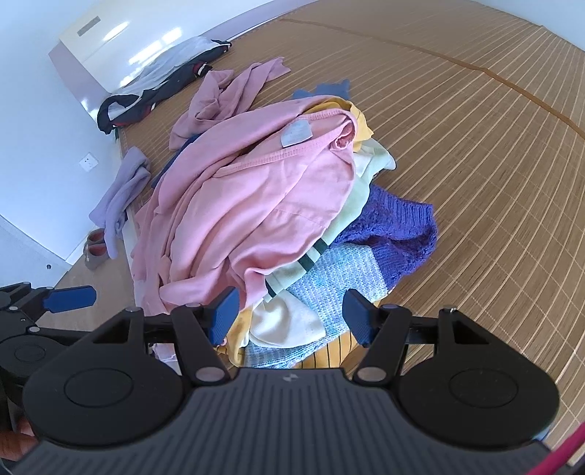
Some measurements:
**I want to know how far the spot at pixel (283, 155) is from the camera.**
I'd estimate 26.0 cm.

**What is the depth value of the spot at pixel (380, 359)?**
6.2 cm from the camera.

**For this image, is the spot at pixel (475, 331) less than 3 cm away from the camera? Return a boolean.**
False

**Looking at this photo, what's the depth of the spot at pixel (378, 363)?**
That's 6.1 cm.

**Which has the larger distance to the camera, the spot at pixel (465, 295) or the spot at pixel (244, 63)?**
The spot at pixel (244, 63) lies farther out.

**I need the actual distance from the spot at pixel (378, 363) to the spot at pixel (169, 231), not the on-screen one.**
Straight line: 31.5 cm.

**Estimate the distance from the camera to the spot at pixel (169, 231).**
31.9 cm or so.

